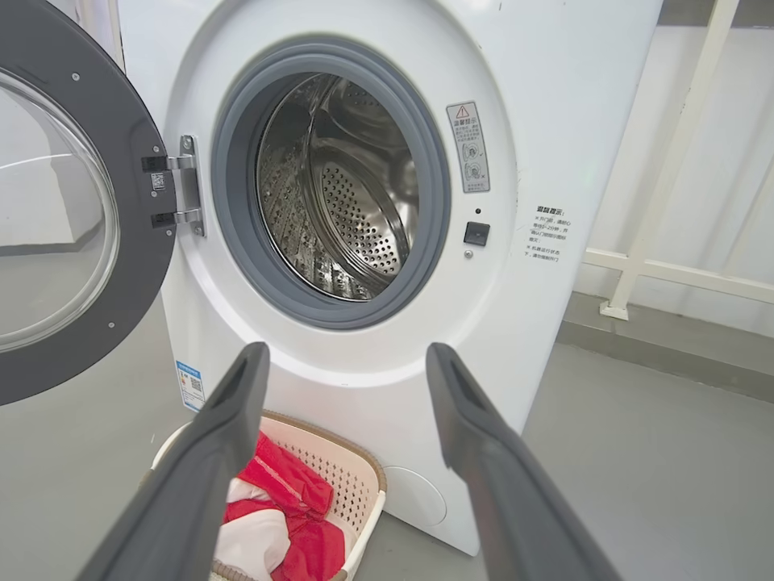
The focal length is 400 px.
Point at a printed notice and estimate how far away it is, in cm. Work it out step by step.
Pixel: (465, 122)
Edges: (461, 103), (479, 191)
Size in the image = √((479 − 461)² + (191 − 103)²) = 90 px
True size ≈ 8.1 cm
Distance = focal length × true size / size in the image = 400 × 8.1 / 90 = 36.0 cm
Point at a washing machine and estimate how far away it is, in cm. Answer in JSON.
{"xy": [332, 168], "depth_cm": 86.1}
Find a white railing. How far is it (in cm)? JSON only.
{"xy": [637, 267], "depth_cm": 106.8}
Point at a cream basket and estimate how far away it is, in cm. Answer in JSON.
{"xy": [343, 462], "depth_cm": 59.3}
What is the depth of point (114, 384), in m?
0.93
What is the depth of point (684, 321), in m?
1.13
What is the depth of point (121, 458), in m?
0.73
